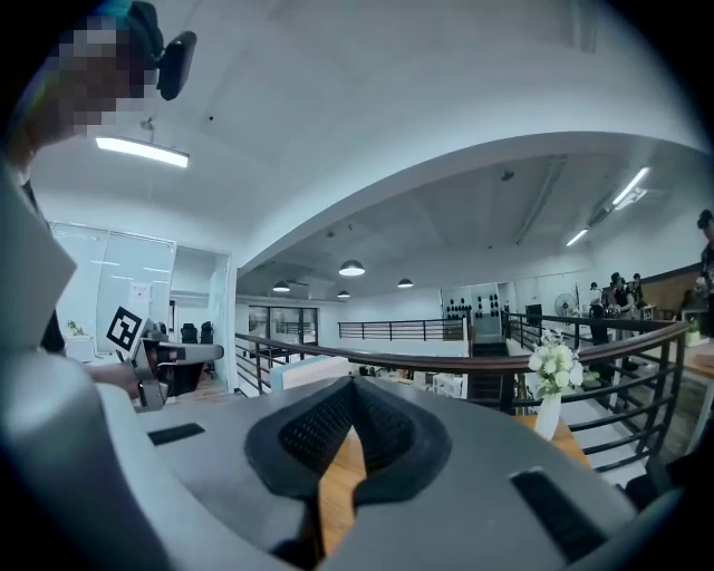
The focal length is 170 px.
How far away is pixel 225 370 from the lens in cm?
219.1

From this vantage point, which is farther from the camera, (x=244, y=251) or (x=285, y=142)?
(x=244, y=251)

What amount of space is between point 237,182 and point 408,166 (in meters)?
2.856

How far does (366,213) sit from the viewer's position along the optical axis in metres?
3.413

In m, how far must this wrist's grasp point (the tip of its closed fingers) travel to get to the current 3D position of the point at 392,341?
7.274

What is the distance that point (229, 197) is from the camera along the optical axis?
2.328 m

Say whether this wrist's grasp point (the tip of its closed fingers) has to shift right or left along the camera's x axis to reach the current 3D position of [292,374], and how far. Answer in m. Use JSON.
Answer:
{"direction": "left", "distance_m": 0.178}

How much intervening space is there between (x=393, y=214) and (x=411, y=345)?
5061 millimetres

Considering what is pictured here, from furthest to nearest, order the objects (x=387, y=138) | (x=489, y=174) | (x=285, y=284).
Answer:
1. (x=285, y=284)
2. (x=489, y=174)
3. (x=387, y=138)

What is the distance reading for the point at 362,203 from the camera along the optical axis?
125.6 centimetres

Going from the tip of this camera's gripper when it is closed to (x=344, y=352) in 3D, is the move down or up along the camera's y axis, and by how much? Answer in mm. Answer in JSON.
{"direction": "down", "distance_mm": 378}

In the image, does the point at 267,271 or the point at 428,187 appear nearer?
the point at 428,187

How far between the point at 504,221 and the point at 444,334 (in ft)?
14.350

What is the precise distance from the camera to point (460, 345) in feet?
17.559

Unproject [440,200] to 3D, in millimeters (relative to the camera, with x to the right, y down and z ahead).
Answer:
(1703, -1871, 2943)

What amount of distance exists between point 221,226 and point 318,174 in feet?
6.858

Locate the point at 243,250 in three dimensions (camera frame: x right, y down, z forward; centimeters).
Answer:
(-193.3, -73.3, 255.2)

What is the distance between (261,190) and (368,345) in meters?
6.943

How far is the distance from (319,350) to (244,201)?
120.49 inches

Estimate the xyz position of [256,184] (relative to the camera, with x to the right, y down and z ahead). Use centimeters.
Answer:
(-169.7, -184.4, 233.0)

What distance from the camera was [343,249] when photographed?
508.6 cm

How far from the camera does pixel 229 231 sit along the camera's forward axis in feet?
7.916

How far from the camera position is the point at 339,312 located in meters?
8.494

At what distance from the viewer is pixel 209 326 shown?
9.590 ft

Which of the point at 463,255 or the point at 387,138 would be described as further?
the point at 463,255

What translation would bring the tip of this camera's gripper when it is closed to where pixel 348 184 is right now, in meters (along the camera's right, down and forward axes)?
(-0.049, -0.904, 1.083)

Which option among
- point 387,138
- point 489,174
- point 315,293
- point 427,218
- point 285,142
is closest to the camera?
point 387,138
